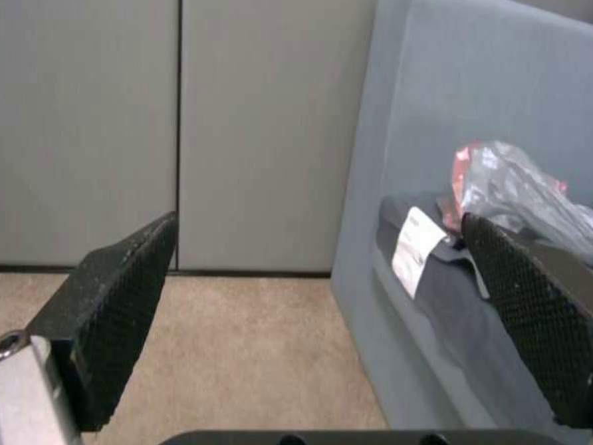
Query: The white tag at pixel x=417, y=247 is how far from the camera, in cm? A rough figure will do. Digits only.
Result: 47
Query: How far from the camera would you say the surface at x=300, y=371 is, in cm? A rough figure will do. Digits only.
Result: 65
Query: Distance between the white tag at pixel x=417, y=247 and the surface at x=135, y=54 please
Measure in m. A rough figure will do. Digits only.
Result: 0.58
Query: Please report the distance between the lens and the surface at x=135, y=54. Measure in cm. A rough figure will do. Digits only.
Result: 62
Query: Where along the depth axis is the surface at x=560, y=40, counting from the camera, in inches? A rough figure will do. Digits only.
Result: 25
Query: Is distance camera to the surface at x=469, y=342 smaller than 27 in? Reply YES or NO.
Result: YES
